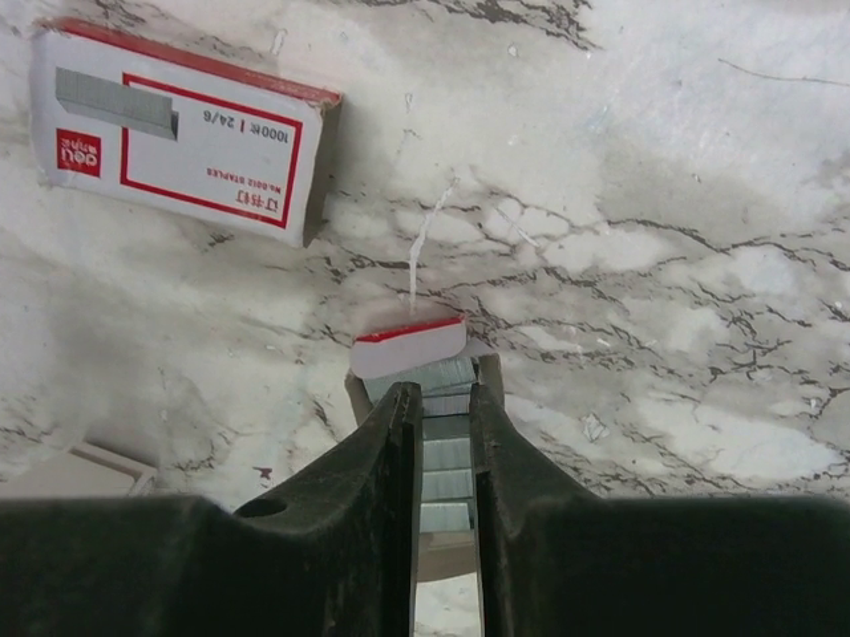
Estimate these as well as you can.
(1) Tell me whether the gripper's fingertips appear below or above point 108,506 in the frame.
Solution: Above.
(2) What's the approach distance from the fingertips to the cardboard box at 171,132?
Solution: 1.7 inches.
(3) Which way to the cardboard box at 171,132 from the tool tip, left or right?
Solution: Left.
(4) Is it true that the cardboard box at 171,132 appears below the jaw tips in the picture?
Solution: No.
